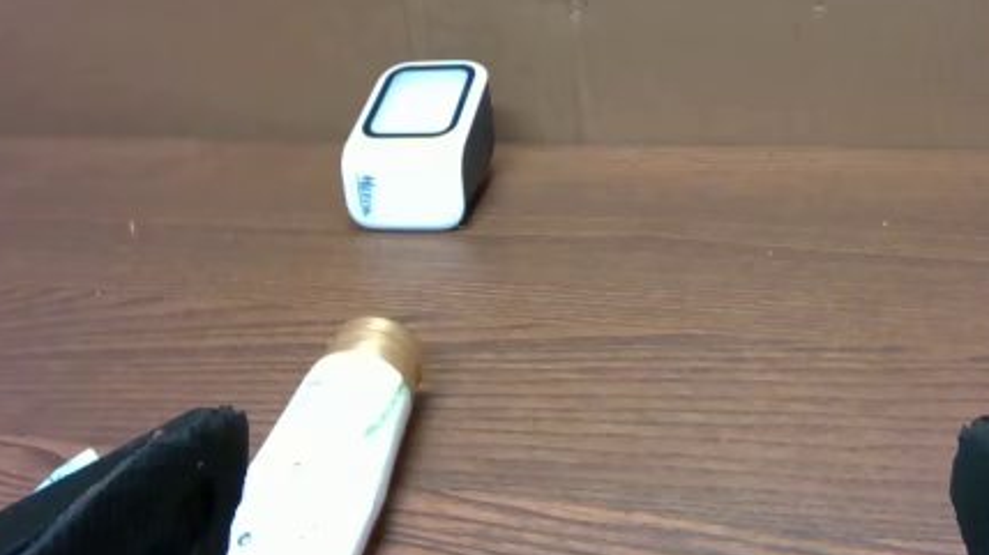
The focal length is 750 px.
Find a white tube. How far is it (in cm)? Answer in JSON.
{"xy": [316, 482], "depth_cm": 28.9}
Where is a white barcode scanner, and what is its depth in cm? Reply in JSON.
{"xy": [418, 146], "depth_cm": 52.3}
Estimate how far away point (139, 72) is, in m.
0.753
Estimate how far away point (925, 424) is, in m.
0.340
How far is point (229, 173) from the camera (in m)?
0.661
